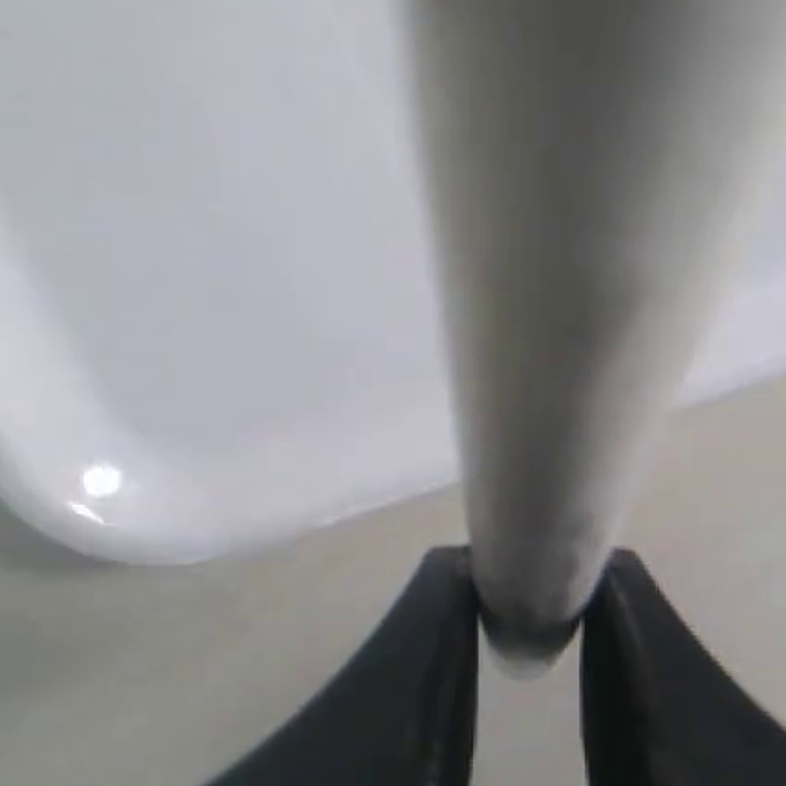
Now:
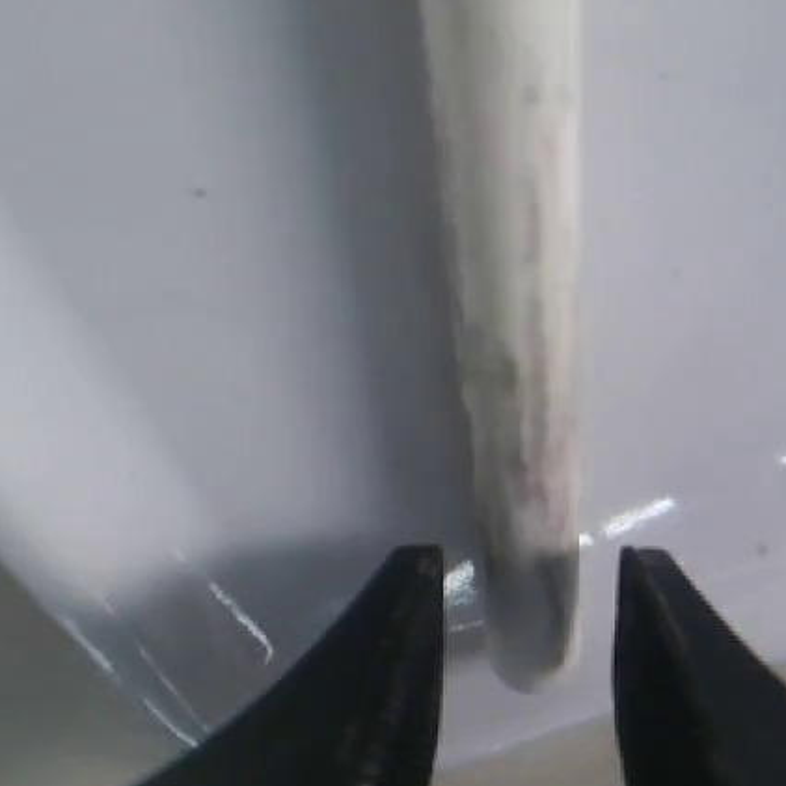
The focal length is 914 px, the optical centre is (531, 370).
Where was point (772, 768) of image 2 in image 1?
on the gripper
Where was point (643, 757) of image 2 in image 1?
on the gripper
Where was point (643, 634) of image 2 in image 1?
on the gripper
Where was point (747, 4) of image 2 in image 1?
out of view
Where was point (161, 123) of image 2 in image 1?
out of view
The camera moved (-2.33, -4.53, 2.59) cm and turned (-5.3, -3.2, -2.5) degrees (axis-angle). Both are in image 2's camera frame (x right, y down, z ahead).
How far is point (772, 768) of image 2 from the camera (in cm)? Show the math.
Same point in image 1: it moves with the camera, so can't triangulate
Depth ≈ 7.1 cm
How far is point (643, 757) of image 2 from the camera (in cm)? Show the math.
Same point in image 1: it moves with the camera, so can't triangulate
Depth ≈ 10.0 cm
